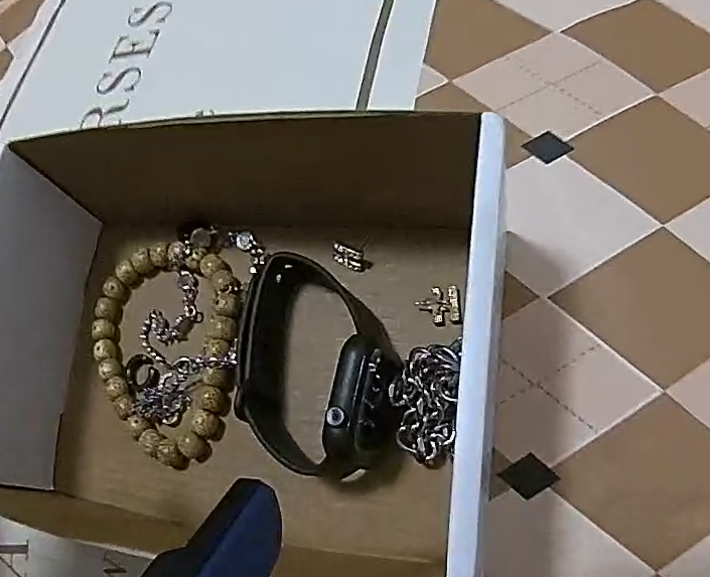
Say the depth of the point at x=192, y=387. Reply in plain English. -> From the viewpoint of this photo, the point at x=192, y=387 is 0.224 meters away.
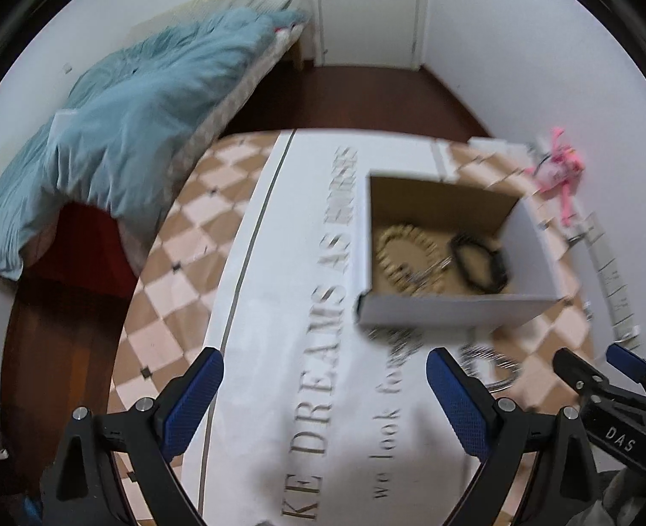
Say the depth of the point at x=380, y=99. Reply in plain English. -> From the viewpoint of this photo, the point at x=380, y=99 is 1.387 meters away.
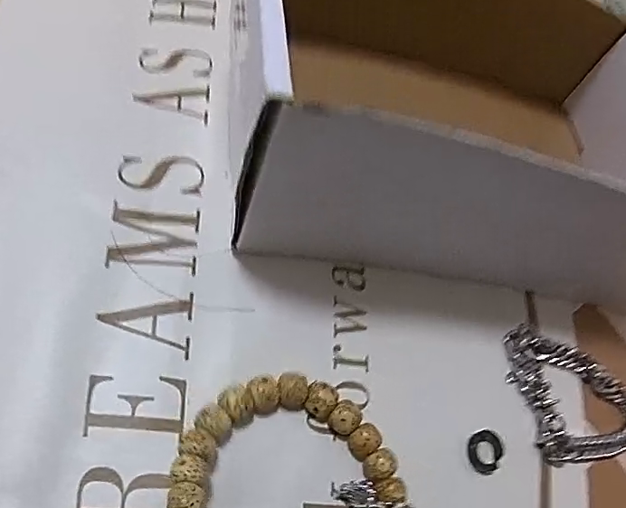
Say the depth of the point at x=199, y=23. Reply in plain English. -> From the viewpoint of this photo, the point at x=199, y=23 is 0.228 meters away.
